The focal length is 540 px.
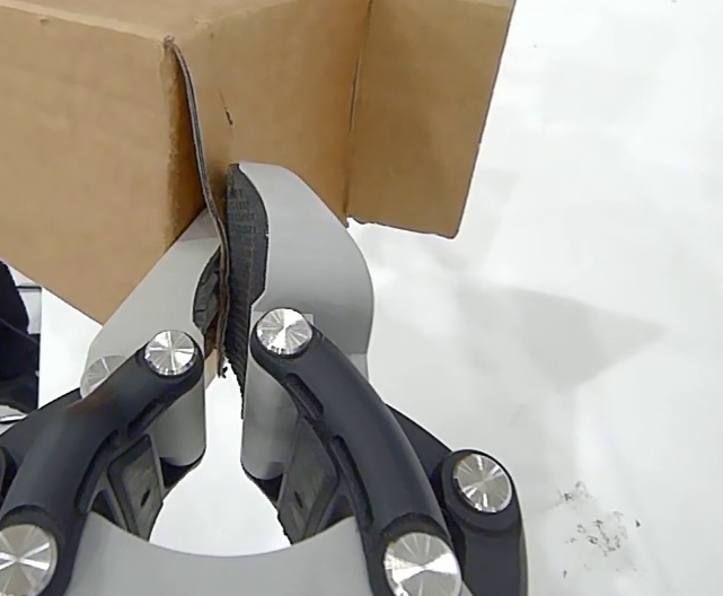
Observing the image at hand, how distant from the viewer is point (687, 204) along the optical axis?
251mm

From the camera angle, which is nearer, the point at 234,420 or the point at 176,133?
the point at 176,133

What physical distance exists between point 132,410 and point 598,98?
0.936 feet

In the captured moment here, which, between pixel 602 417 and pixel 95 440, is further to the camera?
pixel 602 417

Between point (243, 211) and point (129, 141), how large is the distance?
1.07 inches

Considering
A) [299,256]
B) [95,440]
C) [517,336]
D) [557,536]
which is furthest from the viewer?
[517,336]

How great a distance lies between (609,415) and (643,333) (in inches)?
1.40

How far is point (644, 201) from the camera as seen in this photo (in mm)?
259

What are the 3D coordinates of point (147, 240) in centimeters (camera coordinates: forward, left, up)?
(11.4, 4.8, 1.2)

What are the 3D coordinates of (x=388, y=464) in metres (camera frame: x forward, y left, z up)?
(0.074, -0.003, -0.020)

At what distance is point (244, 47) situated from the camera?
104 millimetres

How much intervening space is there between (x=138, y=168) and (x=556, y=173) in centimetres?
23.0

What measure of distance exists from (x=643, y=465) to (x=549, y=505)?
0.036 m

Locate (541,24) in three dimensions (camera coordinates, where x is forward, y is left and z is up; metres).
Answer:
(0.318, -0.108, 0.161)

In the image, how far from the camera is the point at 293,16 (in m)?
0.118

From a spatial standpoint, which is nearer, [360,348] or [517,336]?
[360,348]

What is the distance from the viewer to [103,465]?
70mm

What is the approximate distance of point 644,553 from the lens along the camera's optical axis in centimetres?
21.6

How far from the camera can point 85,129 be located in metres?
0.101

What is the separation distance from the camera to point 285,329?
8.4cm

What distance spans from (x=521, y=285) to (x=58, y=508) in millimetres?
233

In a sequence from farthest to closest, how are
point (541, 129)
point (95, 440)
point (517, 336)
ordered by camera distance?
point (541, 129), point (517, 336), point (95, 440)

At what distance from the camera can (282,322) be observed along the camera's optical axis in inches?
3.34
